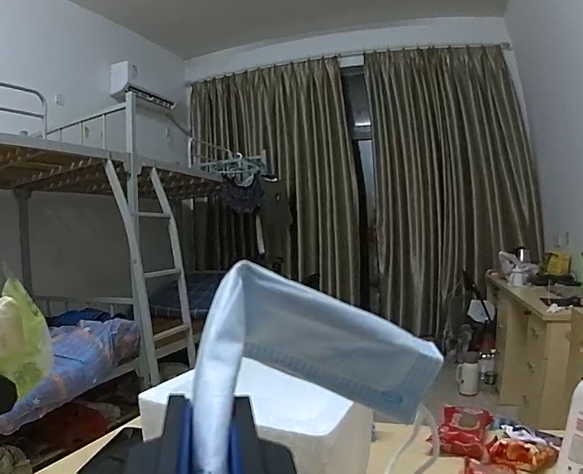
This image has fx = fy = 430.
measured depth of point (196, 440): 0.10 m.
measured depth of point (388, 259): 3.66 m.
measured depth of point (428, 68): 3.58 m.
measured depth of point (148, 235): 3.53 m.
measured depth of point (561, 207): 2.70 m.
